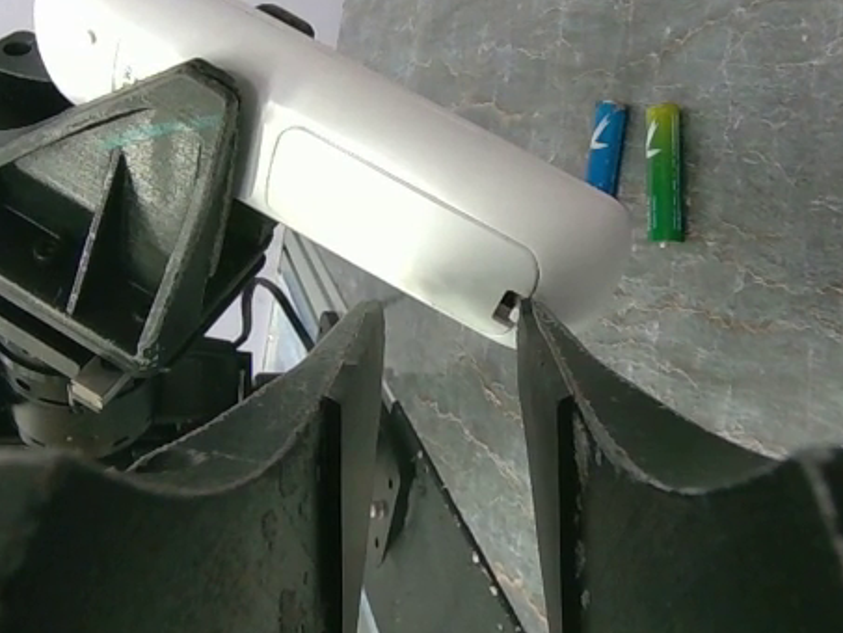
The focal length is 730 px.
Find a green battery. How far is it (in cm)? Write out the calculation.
Pixel: (667, 194)
Opposite edges: (662, 105), (666, 241)
Size in pixels = √((666 - 662)² + (241 - 105)²) = 136 px
True size ≈ 4.2 cm
Depth = focal length · true size / size in pixels = 730 · 4.2 / 136 = 22.5 cm
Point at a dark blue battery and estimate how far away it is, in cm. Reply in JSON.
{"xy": [607, 138], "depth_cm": 24.6}
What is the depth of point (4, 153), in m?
0.164
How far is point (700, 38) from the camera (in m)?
0.220
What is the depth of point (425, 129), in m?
0.146
